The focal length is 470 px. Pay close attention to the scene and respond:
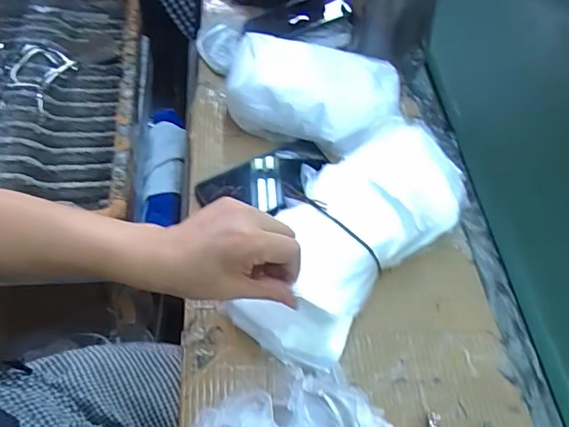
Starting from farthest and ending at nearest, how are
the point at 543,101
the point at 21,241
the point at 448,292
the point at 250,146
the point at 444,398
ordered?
the point at 543,101
the point at 250,146
the point at 448,292
the point at 444,398
the point at 21,241

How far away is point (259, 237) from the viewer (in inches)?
13.35

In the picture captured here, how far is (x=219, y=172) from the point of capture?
1.898 ft

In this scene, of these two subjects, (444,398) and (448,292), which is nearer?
(444,398)

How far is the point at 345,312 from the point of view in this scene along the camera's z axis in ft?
1.516

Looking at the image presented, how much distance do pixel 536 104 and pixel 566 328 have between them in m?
0.386

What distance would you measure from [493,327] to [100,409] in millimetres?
407

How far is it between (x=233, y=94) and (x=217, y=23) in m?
0.203

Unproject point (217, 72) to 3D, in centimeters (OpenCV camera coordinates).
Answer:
(-9.8, -20.6, 68.6)

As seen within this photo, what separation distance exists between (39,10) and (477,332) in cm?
91.9

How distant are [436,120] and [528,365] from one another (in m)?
0.339

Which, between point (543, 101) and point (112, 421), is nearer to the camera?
point (112, 421)

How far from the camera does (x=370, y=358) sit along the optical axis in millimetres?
459

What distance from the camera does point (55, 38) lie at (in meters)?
0.850

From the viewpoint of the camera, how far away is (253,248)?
1.112 ft

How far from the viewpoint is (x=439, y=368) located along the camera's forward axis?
1.512 feet

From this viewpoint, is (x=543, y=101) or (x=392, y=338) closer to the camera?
(x=392, y=338)

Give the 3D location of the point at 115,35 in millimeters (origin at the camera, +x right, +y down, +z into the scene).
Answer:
(-313, -329, 867)

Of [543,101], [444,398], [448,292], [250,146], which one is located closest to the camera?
[444,398]

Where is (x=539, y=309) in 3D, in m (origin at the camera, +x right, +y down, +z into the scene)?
(0.398, 0.151, 0.725)

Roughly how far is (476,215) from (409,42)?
29.6cm

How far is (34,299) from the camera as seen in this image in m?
1.105

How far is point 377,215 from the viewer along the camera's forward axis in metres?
0.487
